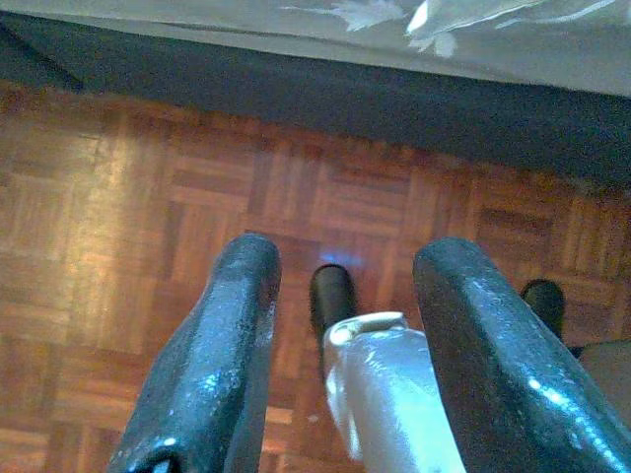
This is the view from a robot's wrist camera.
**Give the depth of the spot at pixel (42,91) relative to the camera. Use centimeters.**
That's 63.4 cm.

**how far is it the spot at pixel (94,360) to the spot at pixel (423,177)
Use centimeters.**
Looks like 62.1 cm.

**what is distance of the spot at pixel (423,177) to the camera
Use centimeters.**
Depth: 66.5 cm.

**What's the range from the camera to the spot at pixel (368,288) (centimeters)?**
It's 66.9 cm away.

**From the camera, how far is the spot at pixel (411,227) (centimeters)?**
Estimated at 66.7 cm.

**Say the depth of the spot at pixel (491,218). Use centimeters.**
Around 66.9 cm.

